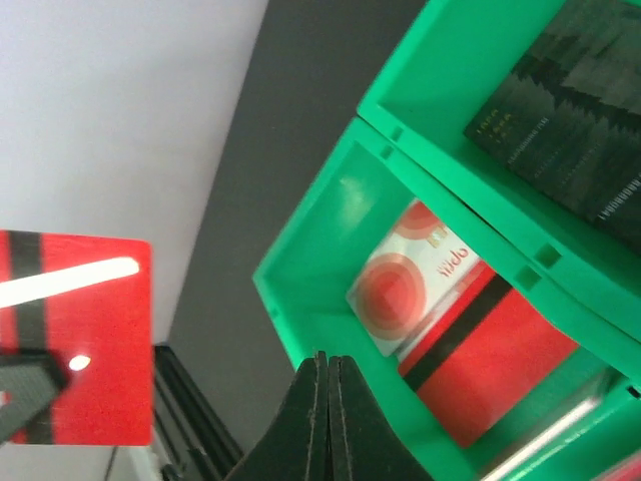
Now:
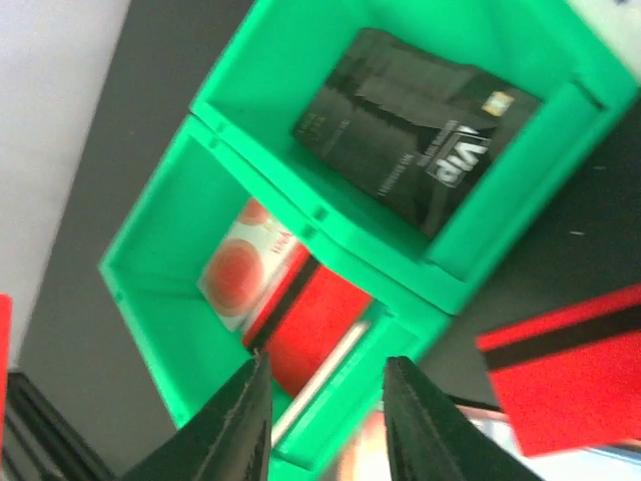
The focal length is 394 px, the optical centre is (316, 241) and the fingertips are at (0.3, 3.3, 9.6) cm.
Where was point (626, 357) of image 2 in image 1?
out of view
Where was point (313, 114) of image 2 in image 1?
[497, 111]
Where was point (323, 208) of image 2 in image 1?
[554, 250]
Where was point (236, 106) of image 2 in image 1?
[407, 106]
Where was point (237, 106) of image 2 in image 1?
[408, 106]
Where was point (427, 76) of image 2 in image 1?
out of view
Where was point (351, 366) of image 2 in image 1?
[562, 444]
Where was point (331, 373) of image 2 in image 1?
[536, 451]
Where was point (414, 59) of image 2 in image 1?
out of view
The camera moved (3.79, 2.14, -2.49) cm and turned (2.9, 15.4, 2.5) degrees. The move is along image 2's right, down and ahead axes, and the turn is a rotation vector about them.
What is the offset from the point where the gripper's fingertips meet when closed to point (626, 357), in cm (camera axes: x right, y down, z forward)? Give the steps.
Same point in image 1: out of view, so can't triangulate
Depth by eye ≈ 16.0 cm
Right of the camera ≈ 12.8 cm
Down from the camera ≈ 4.8 cm
From the fingertips = (right, down, depth) − fingertips = (12.8, 4.8, 16.0) − (0.3, 3.3, 9.6) = (12.5, 1.5, 6.4) cm
Would closing now pinch that exact spot? no
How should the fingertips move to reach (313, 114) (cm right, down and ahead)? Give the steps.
Same point in image 1: (497, 111)
Lens distortion: small
Without the rotation = (497, 111) rotated by (-2.9, -15.4, -2.5) degrees = (374, 137)
Parallax in x = 374 − 313 = 61 px
Pixels from centre = 374 − 316 = 58 px
Depth = (focal length × move right − pixels from centre × move ahead) ÷ parallax = (394 × 3.79 − 58 × (-2.49)) ÷ 61 = (1493.26 − (-144.42)) ÷ 61 = 1637.68 ÷ 61 = 26.8 cm
Right of the camera = (x − centre x) × depth ÷ focal length = (313 − 316) × 26.8 ÷ 394 = -0.2 cm
Down from the camera = (y − centre y) × depth ÷ focal length = (114 − 241) × 26.8 ÷ 394 = -8.6 cm
From the fingertips = (right, down, depth) − fingertips = (-0.2, -8.6, 26.8) − (0.3, 3.3, 9.6) = (-0.5, -11.9, 17.2) cm
Would closing now pinch that exact spot? no
